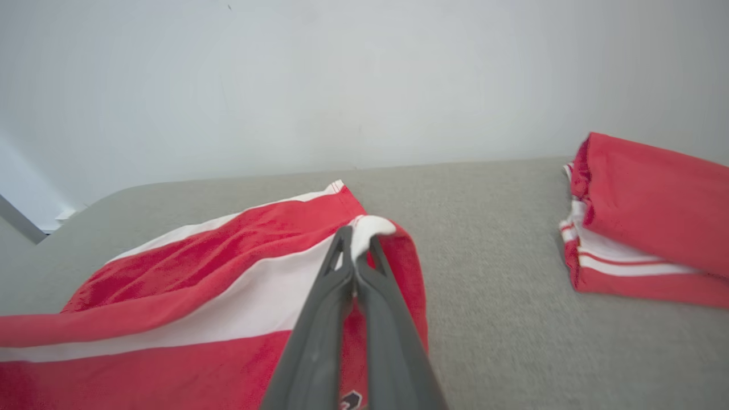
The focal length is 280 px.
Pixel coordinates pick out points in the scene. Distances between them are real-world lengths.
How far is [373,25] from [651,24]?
15.73 inches

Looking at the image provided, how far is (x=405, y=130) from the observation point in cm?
54.2

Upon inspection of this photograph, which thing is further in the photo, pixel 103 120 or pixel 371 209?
pixel 103 120

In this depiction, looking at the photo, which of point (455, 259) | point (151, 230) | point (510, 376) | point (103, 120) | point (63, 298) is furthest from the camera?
point (103, 120)

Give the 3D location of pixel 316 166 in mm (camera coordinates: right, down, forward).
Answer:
(-105, -82, 631)

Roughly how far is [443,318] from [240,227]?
0.756 feet

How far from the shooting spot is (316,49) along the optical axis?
0.483 meters

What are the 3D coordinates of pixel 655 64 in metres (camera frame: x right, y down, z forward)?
(0.438, -0.207, 0.396)

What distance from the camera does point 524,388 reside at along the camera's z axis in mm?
165

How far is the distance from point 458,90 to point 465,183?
0.222 meters

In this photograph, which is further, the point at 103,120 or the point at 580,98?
the point at 103,120

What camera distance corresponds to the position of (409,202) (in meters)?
0.322

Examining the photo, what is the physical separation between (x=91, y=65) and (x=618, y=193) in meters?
0.932

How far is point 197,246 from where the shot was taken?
0.939ft

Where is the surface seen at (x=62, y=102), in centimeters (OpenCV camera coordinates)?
(-75.6, -25.4, 66.9)

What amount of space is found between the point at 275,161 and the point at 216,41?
25.6 cm

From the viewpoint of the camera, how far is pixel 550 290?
21.0 centimetres

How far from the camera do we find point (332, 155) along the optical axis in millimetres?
609

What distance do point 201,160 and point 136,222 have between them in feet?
1.105

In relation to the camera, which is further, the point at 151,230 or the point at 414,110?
the point at 414,110

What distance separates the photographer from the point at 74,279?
31.3 cm

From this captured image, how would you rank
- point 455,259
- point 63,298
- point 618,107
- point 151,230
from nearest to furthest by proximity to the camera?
point 455,259 < point 63,298 < point 151,230 < point 618,107

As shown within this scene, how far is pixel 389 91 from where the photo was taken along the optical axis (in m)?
0.504
